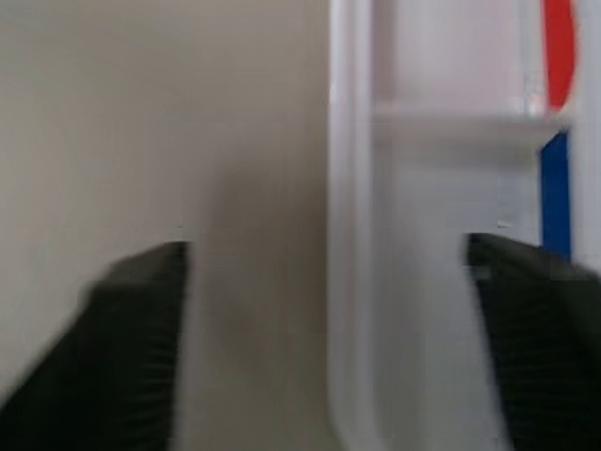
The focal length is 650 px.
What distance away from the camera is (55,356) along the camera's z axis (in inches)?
2.82

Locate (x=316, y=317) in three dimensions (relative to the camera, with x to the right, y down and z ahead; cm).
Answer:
(0.2, 1.5, 10.6)

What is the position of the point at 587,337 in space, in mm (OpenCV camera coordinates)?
(30, 12, 69)

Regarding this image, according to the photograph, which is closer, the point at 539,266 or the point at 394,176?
the point at 539,266

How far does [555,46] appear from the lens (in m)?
0.12

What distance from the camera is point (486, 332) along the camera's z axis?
0.301 ft

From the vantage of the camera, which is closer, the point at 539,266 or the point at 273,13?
the point at 539,266

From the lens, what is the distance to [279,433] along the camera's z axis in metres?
0.10

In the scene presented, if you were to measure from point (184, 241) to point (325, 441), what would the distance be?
0.04m

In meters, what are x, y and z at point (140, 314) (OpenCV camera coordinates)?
(-0.018, 0.010, 0.074)

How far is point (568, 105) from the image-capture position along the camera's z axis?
0.12 m

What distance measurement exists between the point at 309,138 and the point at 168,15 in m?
0.04

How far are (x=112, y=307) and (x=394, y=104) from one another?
65 millimetres

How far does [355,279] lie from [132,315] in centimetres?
4.5

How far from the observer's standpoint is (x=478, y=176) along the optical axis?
116 millimetres

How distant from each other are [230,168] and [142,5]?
0.04 m

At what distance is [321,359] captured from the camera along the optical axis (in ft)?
0.34

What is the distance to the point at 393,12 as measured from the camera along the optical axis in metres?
0.12

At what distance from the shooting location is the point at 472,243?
3.76 inches

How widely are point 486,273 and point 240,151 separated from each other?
4.6cm
